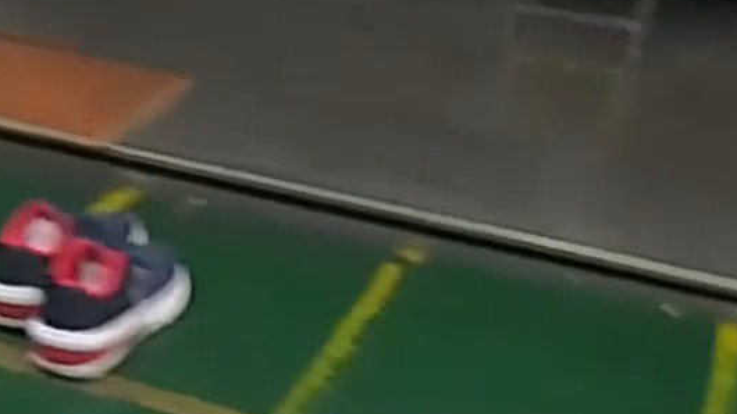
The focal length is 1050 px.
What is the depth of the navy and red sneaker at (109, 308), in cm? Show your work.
Edge pixels: (38, 309), (188, 308)
Real span across the line of sight ≈ 14.0 cm
Span in pixels = √((188 − 38)² + (309 − 308)²) = 150 px
Depth = focal length × real span / span in pixels = 1050 × 14.0 / 150 = 98.0 cm
